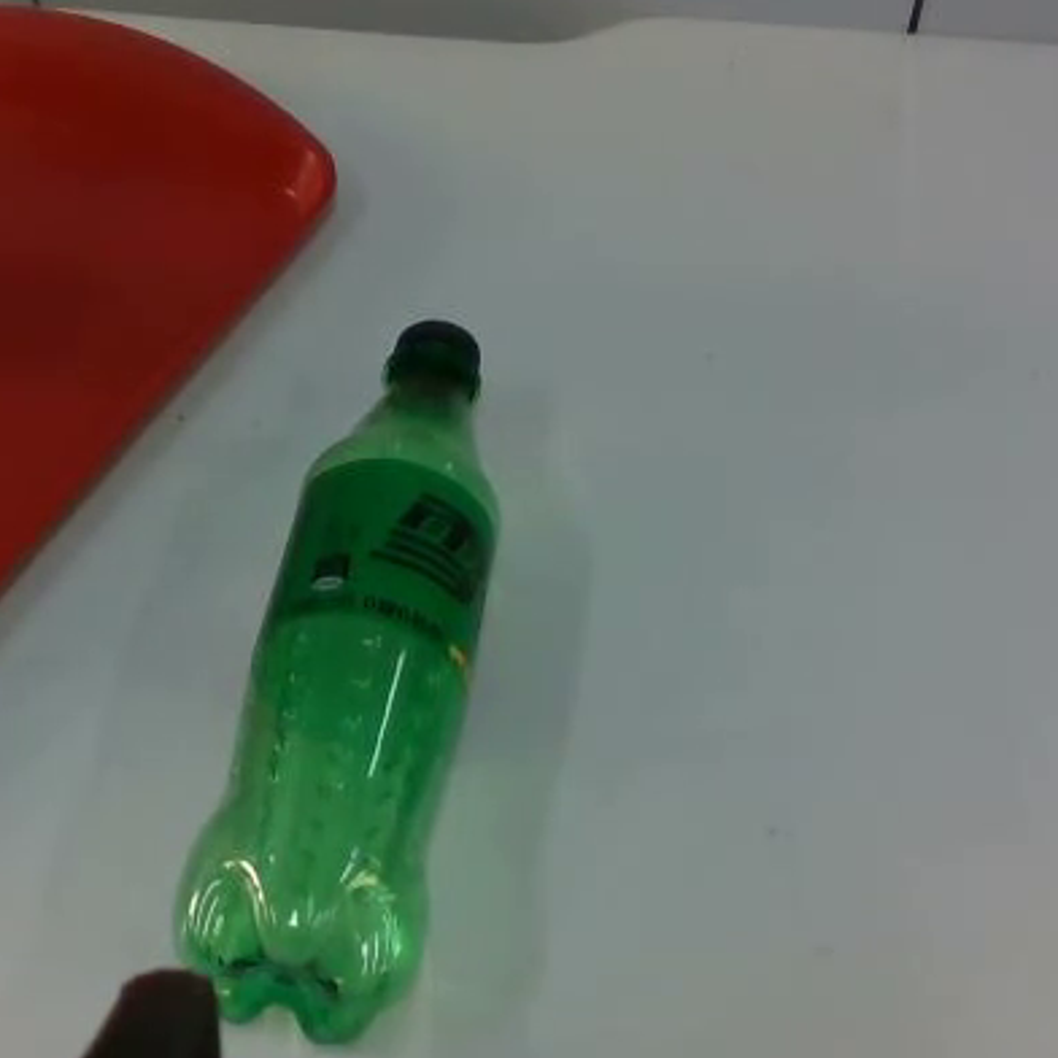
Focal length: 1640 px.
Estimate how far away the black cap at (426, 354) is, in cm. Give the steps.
True size ≈ 2.7 cm
Edge pixels: (395, 348), (477, 365)
Size in the image = √((477 - 395)² + (365 - 348)²) = 84 px
Depth = focal length × true size / size in the image = 1640 × 2.7 / 84 = 52.7 cm
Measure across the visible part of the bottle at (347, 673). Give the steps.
True size ≈ 5.9 cm
Edge pixels: (254, 650), (466, 703)
Size in the image = √((466 - 254)² + (703 - 650)²) = 219 px
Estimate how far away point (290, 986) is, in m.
0.40
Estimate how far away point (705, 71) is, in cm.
69.9
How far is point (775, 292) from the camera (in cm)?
60.4
